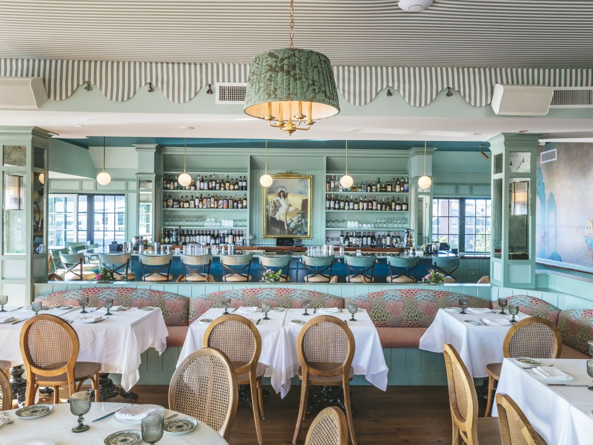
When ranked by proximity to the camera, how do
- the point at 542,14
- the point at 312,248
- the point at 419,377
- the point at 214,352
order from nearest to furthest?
the point at 214,352, the point at 542,14, the point at 419,377, the point at 312,248

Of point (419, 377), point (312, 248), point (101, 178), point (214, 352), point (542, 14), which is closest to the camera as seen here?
point (214, 352)

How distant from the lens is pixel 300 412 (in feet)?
10.4

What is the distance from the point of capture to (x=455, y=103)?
4707 millimetres

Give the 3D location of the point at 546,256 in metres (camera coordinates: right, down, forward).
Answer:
(5.13, 0.69, 8.80)

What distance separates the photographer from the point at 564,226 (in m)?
8.22

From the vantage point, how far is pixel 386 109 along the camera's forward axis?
4.70 meters

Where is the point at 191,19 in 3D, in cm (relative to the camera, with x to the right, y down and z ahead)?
(-87, -170, 358)

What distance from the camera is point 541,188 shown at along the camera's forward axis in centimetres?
901

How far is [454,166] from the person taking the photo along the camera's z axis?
9.95 m

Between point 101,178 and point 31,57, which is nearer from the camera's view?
point 31,57

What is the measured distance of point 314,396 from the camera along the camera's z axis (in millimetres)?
3666

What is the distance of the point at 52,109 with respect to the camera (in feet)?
15.0

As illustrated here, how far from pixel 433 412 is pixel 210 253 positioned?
3.92m

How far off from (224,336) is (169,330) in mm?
1474

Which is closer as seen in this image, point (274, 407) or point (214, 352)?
point (214, 352)

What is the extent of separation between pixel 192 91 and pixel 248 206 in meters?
4.95

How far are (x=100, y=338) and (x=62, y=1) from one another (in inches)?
106

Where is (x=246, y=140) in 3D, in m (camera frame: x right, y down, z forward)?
(-1.06, -1.75, 9.13)

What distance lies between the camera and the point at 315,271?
21.3 ft

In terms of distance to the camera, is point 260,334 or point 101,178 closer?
point 260,334

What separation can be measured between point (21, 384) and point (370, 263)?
170 inches

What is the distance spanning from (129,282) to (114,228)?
21.5 ft
